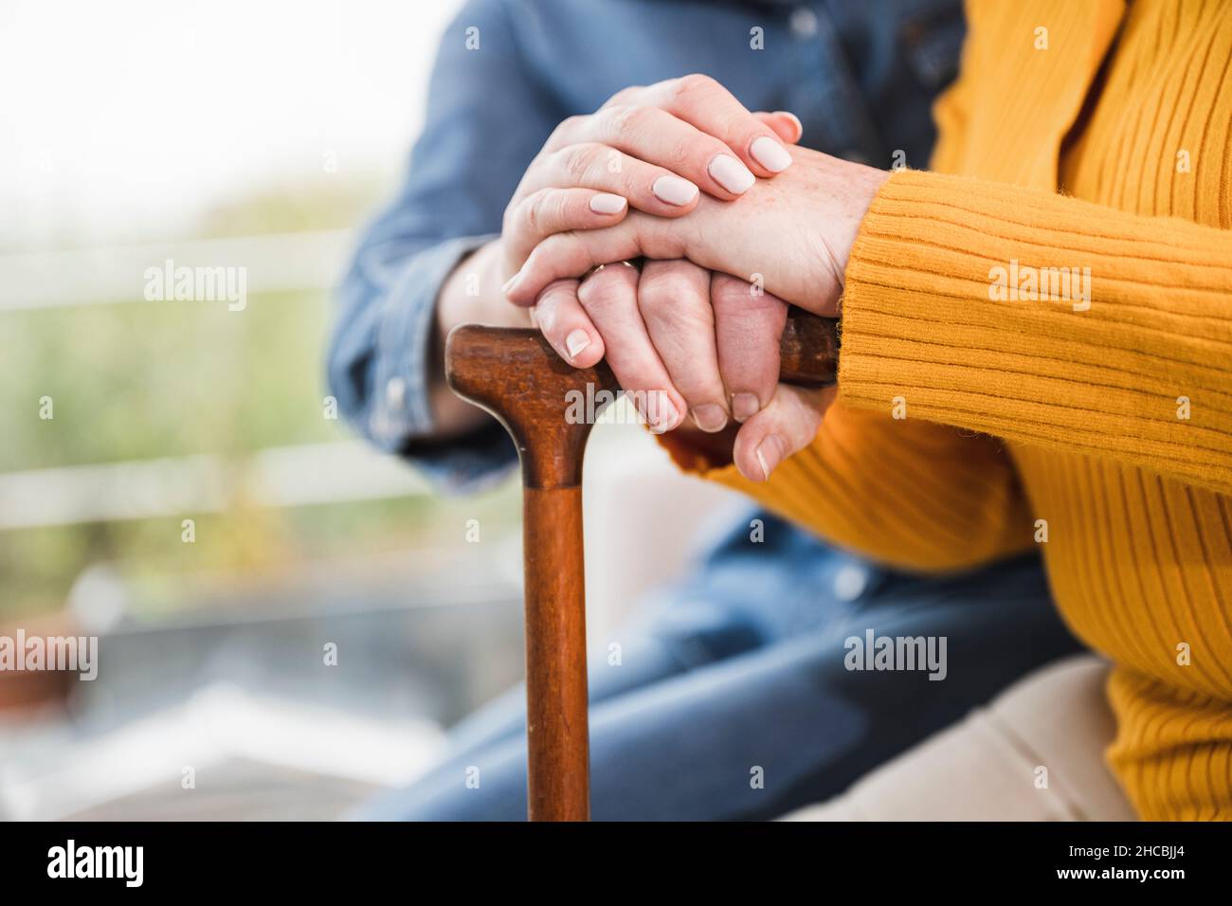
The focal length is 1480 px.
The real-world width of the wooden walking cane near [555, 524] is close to 14 centimeters.
